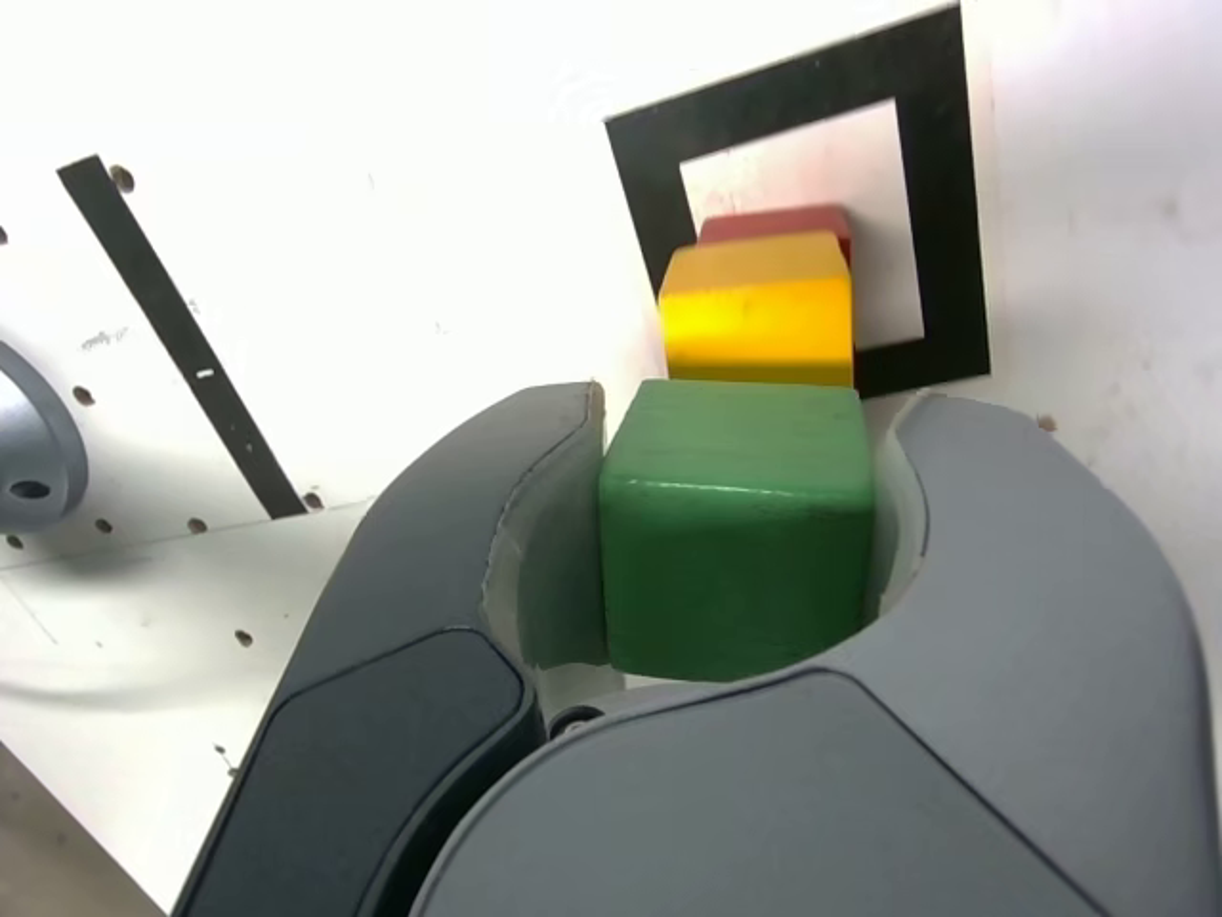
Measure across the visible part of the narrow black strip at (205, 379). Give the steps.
True size ≈ 14.8 cm
Endpoints: (76, 163), (286, 514)
Size in pixels = sqrt((286 - 76)^2 + (514 - 163)^2) = 409 px
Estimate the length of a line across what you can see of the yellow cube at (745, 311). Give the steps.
True size ≈ 3.9 cm
Endpoints: (661, 314), (850, 308)
Size in pixels = sqrt((850 - 661)^2 + (314 - 308)^2) = 189 px
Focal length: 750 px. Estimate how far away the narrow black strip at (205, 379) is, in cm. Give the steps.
Distance = focal length * true size / size in pixels = 750 * 14.8 / 409 = 27.1 cm
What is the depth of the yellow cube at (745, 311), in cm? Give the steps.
Distance = focal length * true size / size in pixels = 750 * 3.9 / 189 = 15.5 cm
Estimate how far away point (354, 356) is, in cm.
27.4
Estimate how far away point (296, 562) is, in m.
0.333
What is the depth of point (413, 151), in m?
0.233
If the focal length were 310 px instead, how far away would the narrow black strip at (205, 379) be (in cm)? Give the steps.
Distance = focal length * true size / size in pixels = 310 * 14.8 / 409 = 11.2 cm
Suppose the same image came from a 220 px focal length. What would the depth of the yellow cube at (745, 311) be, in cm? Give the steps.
Distance = focal length * true size / size in pixels = 220 * 3.9 / 189 = 4.5 cm
